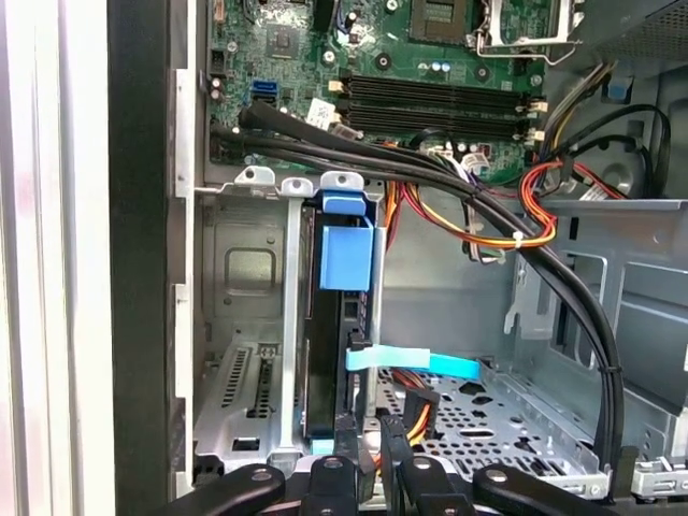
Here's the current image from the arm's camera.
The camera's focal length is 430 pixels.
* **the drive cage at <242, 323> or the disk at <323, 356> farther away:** drive cage
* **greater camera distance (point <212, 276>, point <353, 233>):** point <212, 276>
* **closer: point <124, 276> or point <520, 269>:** point <124, 276>
